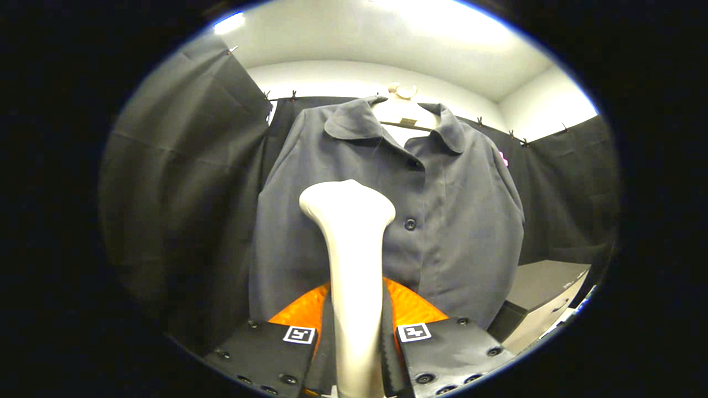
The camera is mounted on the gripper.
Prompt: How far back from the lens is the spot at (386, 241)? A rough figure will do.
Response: about 0.23 metres

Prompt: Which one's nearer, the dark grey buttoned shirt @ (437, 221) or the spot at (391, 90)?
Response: the dark grey buttoned shirt @ (437, 221)

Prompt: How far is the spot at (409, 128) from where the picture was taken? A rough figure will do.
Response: about 0.29 metres

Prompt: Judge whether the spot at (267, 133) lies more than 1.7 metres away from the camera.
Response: no

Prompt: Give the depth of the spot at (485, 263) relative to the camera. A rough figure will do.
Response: about 0.23 metres

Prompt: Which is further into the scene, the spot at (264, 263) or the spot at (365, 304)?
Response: the spot at (264, 263)

